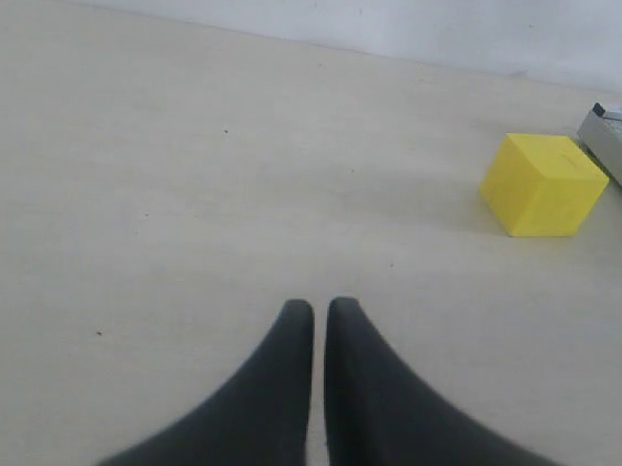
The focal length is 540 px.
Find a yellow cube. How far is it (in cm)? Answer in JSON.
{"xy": [542, 186], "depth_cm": 41.2}
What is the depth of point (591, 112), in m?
0.58
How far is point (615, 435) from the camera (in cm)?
30.9
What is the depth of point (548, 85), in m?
0.72
